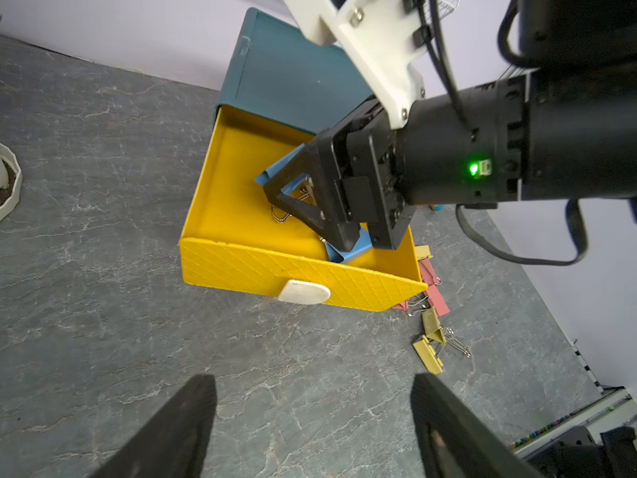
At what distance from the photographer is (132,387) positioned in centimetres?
27.5

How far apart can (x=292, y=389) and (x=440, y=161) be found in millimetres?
304

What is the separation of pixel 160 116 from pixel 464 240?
68.2cm

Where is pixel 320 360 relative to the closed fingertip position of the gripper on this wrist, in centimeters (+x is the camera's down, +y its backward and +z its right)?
(10.5, -27.0, 0.6)

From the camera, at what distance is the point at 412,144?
13.9 centimetres

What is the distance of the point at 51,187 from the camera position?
1.118 ft

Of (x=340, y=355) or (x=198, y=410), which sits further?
(x=340, y=355)

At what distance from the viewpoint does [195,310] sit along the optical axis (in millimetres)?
335

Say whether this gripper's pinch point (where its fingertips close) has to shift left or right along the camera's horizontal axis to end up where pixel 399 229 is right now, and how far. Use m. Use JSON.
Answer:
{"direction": "right", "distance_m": 0.051}

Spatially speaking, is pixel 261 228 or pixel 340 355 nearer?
pixel 261 228

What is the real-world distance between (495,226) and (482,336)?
0.344m

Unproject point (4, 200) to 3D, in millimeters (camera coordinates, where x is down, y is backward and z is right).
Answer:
(-43, -307, -377)

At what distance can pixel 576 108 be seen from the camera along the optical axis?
4.08 inches

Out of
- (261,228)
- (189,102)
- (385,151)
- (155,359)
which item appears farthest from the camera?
(189,102)

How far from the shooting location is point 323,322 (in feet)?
1.299

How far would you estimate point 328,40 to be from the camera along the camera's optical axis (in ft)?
0.456

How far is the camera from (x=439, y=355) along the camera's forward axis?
446mm

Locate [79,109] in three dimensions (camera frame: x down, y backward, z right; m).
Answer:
(-0.196, -0.417, -0.388)

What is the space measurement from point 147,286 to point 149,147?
23.2 centimetres

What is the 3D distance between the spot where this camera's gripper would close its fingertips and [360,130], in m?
0.116

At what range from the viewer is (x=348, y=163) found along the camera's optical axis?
5.93 inches

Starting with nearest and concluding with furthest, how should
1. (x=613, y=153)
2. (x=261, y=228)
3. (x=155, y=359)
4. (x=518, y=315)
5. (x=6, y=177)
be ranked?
(x=613, y=153) < (x=261, y=228) < (x=155, y=359) < (x=6, y=177) < (x=518, y=315)

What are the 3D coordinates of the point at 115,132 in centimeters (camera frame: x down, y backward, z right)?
(-16.3, -42.3, -33.2)

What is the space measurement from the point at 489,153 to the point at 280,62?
25.0cm

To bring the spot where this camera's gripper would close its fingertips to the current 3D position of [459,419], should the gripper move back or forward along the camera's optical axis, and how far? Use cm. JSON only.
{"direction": "back", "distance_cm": 2.6}

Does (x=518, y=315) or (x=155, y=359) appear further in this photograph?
(x=518, y=315)

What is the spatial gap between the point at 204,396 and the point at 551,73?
170 millimetres
